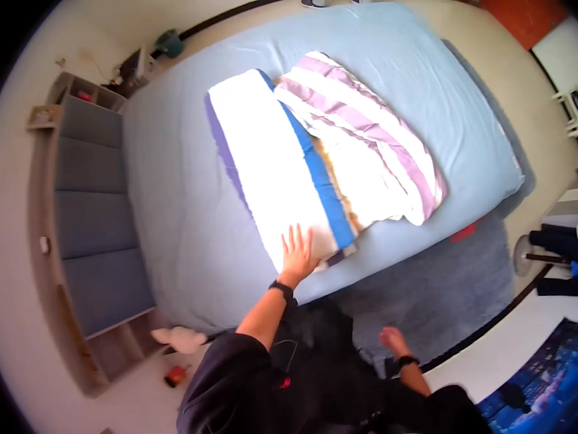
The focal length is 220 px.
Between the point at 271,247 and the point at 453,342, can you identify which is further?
the point at 453,342

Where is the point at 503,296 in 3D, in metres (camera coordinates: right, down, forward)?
(1.640, 0.586, 1.018)

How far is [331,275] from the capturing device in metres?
0.791

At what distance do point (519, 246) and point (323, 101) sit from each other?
1867mm

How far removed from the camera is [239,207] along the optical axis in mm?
863

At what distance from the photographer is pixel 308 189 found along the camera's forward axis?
707 mm

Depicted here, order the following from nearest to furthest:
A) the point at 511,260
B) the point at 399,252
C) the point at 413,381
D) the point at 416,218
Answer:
1. the point at 413,381
2. the point at 416,218
3. the point at 399,252
4. the point at 511,260

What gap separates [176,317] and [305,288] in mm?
567

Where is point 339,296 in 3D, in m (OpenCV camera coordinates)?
(0.282, 0.451, 1.182)

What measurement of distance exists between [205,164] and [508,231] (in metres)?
1.951

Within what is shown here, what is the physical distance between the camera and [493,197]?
0.729 m

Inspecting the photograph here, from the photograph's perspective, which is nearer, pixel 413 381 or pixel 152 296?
pixel 413 381

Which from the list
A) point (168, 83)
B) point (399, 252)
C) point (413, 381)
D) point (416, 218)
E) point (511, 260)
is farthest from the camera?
point (511, 260)

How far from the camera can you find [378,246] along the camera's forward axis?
2.559ft

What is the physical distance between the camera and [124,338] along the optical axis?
0.616m

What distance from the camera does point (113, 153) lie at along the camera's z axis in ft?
3.024

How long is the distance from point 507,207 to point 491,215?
220 mm

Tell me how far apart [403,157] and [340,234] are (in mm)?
380

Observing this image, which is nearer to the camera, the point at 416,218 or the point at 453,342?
the point at 416,218

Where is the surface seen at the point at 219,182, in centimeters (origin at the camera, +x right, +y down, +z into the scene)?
(-28.2, -14.2, 86.6)

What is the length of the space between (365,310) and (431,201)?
775 millimetres

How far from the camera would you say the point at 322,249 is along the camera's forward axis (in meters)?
0.694

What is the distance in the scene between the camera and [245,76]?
772mm
